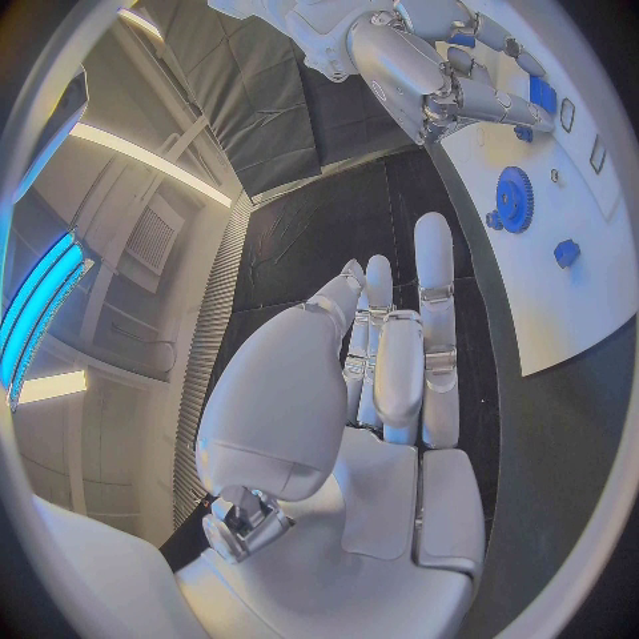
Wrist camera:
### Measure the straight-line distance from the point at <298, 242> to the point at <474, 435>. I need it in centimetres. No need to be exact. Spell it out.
One hundred twelve centimetres.

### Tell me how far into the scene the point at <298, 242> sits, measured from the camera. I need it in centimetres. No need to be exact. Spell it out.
One hundred three centimetres.

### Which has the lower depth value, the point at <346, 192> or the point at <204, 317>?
The point at <346, 192>.

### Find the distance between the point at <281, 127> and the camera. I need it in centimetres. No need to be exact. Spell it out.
Eighty-four centimetres.

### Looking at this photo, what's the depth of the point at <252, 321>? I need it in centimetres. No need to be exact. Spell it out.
One hundred three centimetres.

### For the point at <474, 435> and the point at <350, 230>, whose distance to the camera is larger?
The point at <350, 230>.

